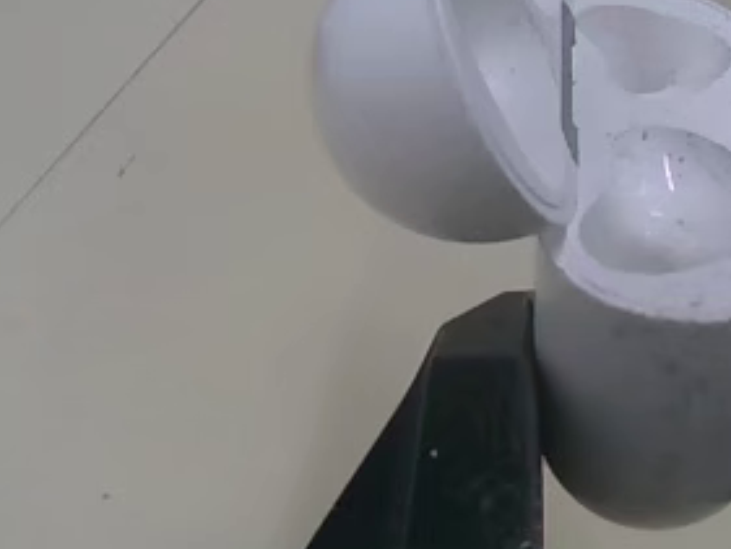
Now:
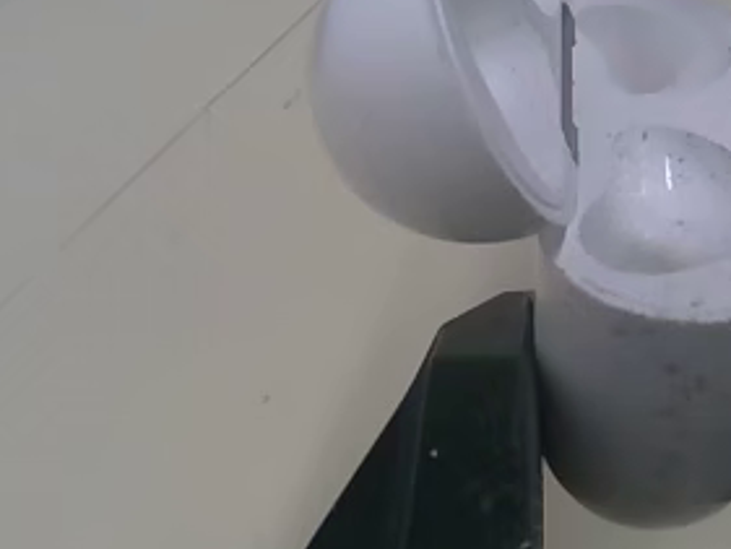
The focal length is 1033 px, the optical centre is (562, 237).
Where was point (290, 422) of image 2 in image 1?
[121, 509]
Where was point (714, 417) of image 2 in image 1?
on the gripper
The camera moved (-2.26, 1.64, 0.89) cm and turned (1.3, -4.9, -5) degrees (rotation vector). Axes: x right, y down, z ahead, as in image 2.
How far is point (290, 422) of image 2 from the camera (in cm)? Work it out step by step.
In image 1: (121, 509)
Lens distortion: small
Corrected for the turn = (121, 509) rotated by (-1.3, 4.9, 5) degrees = (198, 490)
Disparity in x = 198 - 290 = -92 px
Pixels from centre = 198 - 562 = -364 px
Depth = (focal length * move right - pixels from centre * move ahead) / disparity = (1033 * (-2.26) - (-364) * 0.89) / (-92) = (-2334.58 - (-323.96)) / (-92) = -2010.62 / (-92) = 21.9 cm
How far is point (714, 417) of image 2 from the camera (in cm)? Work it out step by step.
In image 1: it moves with the camera, so can't triangulate
Depth by eye: about 7.4 cm
